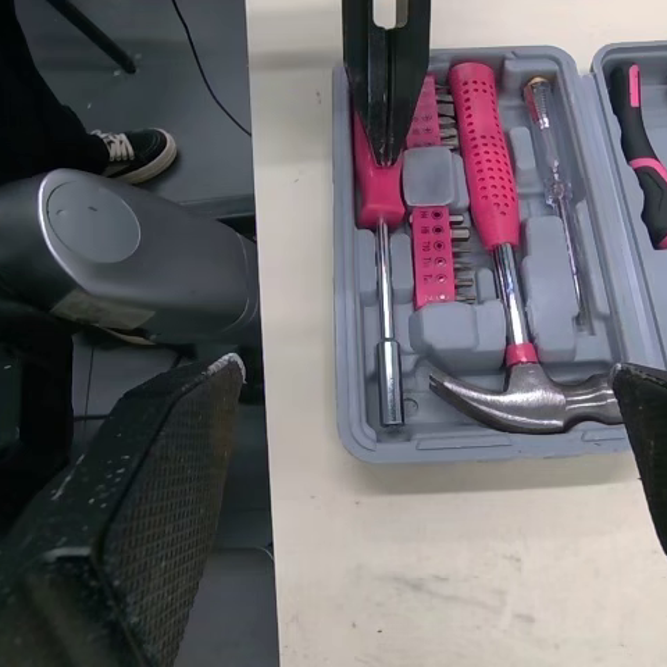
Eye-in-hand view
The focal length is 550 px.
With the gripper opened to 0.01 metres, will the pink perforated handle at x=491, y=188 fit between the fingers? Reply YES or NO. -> NO.
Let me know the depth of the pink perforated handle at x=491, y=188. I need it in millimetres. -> 235 millimetres.
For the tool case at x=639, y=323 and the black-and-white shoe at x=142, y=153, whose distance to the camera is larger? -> The black-and-white shoe.
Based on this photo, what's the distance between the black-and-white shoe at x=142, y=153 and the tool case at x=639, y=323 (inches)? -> 42.3 inches.
